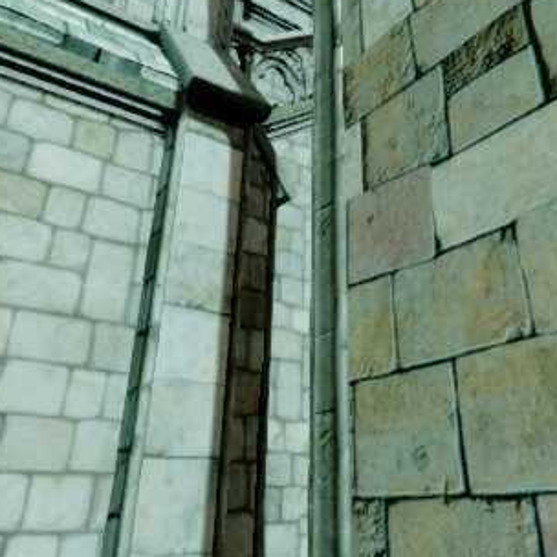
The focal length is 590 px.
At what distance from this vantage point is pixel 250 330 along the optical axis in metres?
6.08

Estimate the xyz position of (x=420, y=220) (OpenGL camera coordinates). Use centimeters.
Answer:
(58, 24, -232)

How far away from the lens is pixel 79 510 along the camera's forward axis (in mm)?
4222

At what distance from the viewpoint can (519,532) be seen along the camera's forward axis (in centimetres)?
176

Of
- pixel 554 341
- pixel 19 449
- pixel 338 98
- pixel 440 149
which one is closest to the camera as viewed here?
pixel 554 341

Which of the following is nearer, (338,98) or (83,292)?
(338,98)

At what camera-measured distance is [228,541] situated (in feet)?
17.9

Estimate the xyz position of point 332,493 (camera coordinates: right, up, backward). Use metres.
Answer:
(0.23, -0.84, -2.54)

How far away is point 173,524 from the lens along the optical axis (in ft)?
13.8

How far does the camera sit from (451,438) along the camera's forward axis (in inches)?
79.4

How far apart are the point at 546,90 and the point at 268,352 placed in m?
4.53

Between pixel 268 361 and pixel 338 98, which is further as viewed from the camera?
pixel 268 361

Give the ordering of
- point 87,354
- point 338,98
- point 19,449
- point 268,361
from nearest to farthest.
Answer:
point 338,98 < point 19,449 < point 87,354 < point 268,361

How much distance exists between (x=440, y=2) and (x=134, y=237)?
320cm

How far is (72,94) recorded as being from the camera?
4834mm

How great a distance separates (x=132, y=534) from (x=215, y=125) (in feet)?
10.4

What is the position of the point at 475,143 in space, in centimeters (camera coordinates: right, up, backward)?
(76, 52, -214)

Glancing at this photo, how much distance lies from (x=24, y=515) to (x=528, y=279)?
3.51m

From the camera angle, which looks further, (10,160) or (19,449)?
(10,160)

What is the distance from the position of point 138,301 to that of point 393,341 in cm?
288

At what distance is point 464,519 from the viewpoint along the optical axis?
193 centimetres

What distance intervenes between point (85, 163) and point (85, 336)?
1368mm

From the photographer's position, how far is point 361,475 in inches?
92.8
